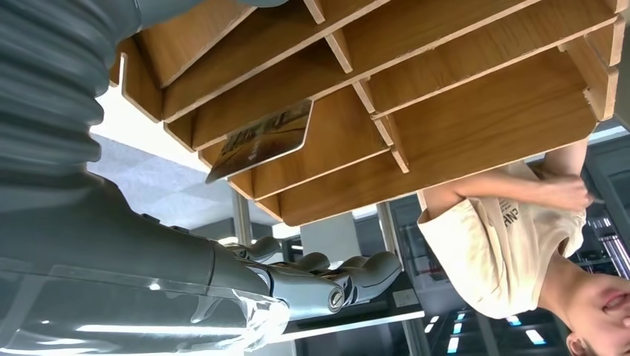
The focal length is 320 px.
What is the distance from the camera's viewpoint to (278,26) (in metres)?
0.15

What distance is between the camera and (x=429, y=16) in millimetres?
138

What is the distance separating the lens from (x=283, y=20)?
145 millimetres

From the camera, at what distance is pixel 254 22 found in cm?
15.5

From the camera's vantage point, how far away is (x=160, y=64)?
17.3 cm

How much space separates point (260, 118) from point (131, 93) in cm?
6.4

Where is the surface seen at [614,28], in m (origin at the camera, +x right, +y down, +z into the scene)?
(0.118, -0.061, 0.125)

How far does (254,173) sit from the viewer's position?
0.22 metres

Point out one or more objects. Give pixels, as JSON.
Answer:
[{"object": "brown wooden slotted organiser", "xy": [416, 89]}]

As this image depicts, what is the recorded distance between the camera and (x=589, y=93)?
0.521 ft

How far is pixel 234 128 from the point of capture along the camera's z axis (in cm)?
17.2

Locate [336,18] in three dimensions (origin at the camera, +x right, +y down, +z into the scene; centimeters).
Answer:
(0.9, -6.7, 13.0)

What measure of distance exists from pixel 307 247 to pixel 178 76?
95.8 centimetres
